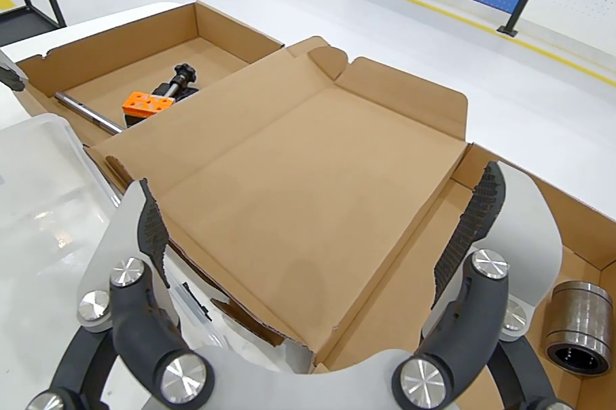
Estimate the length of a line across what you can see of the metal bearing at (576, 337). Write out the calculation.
Actual size ≈ 8.3 cm
Edge pixels: (576, 374), (578, 281)
Apparent size = √((578 − 576)² + (374 − 281)²) = 93 px
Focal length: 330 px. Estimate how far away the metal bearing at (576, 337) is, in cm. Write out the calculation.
Depth = focal length × actual size ÷ apparent size = 330 × 8.3 ÷ 93 = 29.5 cm
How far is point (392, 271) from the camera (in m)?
0.34
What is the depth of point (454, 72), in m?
1.94
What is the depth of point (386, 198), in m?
0.33
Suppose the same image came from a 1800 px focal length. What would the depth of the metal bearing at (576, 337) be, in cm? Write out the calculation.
Depth = focal length × actual size ÷ apparent size = 1800 × 8.3 ÷ 93 = 160.6 cm
